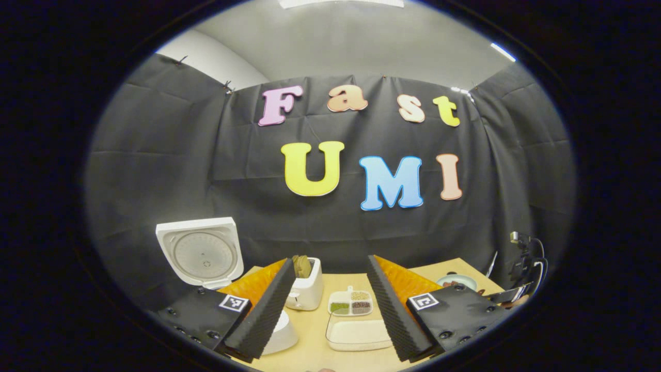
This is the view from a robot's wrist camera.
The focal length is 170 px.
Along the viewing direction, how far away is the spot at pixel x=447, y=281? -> The camera is 0.504 meters from the spot at pixel x=447, y=281.
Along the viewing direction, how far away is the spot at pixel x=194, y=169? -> The camera is 0.761 meters from the spot at pixel x=194, y=169.
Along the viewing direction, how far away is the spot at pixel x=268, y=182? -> The camera is 0.911 meters from the spot at pixel x=268, y=182.
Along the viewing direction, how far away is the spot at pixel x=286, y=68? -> The camera is 1.978 meters from the spot at pixel x=286, y=68.
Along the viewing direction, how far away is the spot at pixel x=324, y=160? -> The camera is 0.928 meters from the spot at pixel x=324, y=160.
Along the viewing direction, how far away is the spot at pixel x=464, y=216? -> The camera is 0.823 meters from the spot at pixel x=464, y=216.
